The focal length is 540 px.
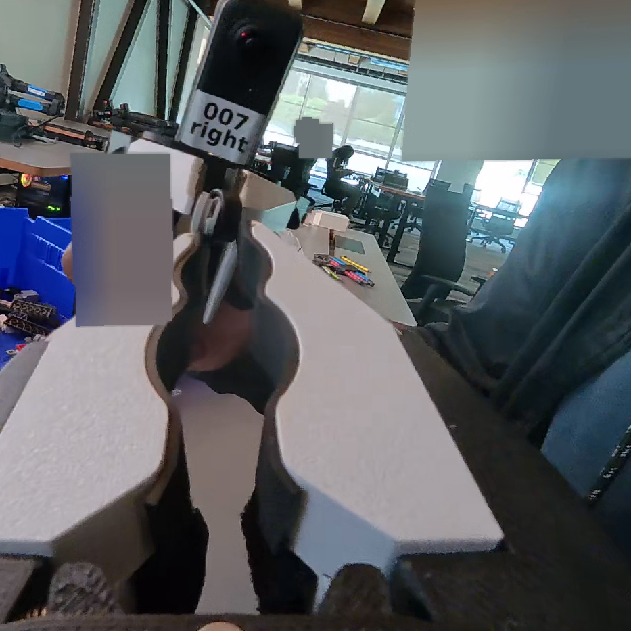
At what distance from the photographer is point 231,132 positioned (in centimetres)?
28.2

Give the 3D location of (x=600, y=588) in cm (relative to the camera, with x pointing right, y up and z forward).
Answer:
(2.9, -2.9, 6.8)

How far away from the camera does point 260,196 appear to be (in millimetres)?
167

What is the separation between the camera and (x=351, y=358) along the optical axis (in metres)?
0.093

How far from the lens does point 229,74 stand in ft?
0.873

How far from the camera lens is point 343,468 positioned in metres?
0.075

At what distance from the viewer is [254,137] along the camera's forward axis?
0.286 m

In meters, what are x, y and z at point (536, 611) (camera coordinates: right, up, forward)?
(0.021, -0.031, 0.064)

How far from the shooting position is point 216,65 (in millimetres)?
263

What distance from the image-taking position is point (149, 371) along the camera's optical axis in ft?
0.279

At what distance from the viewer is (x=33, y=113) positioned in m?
2.770
